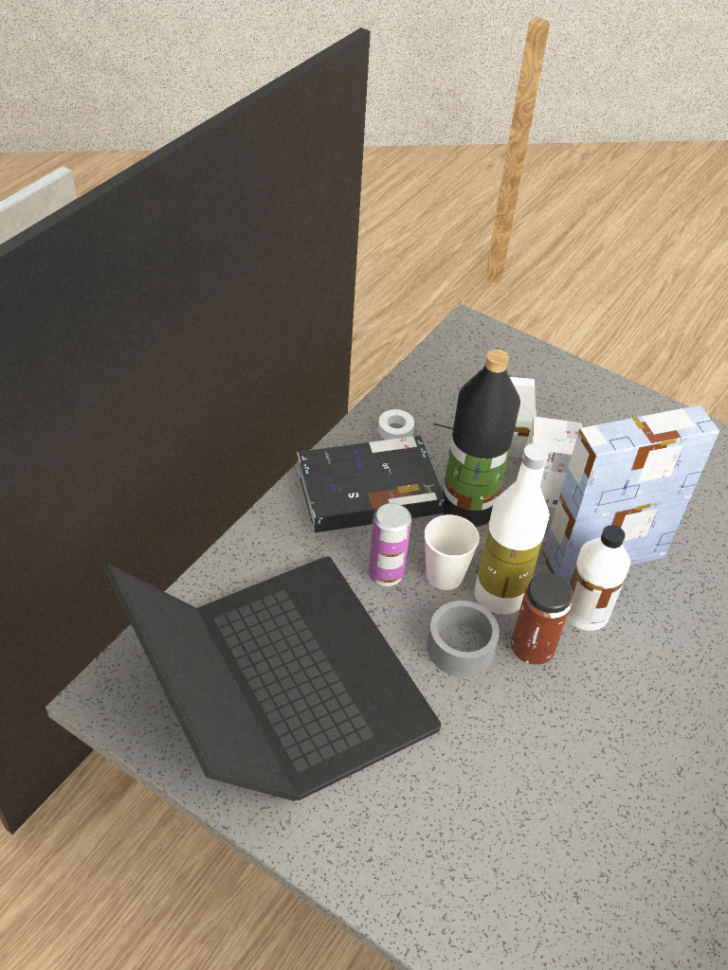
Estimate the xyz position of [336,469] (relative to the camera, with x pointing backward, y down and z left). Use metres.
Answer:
(-1.634, -0.025, 0.044)

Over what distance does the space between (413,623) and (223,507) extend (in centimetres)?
72.0

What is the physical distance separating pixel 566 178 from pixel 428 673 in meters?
2.669

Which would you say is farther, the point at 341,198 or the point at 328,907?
the point at 341,198

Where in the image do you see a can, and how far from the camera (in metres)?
[389,544], 1.451 metres

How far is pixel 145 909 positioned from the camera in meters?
1.897

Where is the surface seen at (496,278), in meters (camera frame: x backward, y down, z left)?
(-3.211, -0.637, -0.409)

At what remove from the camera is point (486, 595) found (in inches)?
58.66

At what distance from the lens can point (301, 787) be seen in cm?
129.8

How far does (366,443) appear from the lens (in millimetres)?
1675

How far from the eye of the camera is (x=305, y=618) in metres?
1.470

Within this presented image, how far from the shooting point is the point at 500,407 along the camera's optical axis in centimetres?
143.8

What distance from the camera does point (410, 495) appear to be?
5.266 feet

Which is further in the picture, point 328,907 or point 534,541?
point 534,541

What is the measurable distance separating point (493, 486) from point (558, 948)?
2.107 feet

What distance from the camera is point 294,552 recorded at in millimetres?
1563

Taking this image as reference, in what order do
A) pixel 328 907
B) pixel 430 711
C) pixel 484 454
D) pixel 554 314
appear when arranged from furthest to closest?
pixel 554 314 > pixel 484 454 > pixel 430 711 > pixel 328 907

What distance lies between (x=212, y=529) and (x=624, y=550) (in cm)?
95.5

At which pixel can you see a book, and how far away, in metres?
(368, 481), 1.620 metres
